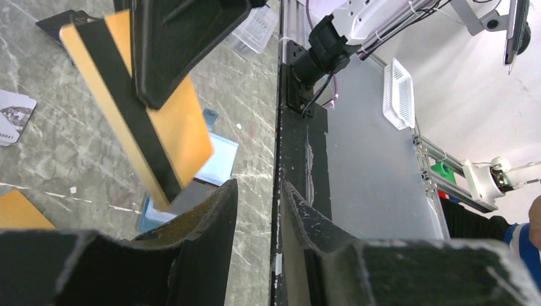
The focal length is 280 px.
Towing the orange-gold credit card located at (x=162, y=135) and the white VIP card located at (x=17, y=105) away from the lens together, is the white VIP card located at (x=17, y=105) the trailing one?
no
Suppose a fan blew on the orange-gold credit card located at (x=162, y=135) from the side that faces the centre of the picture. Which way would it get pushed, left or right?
left
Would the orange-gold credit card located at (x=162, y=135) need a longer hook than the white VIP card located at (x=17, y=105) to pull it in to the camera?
no
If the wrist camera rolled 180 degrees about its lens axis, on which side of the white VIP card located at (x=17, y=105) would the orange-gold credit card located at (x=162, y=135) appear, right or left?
left
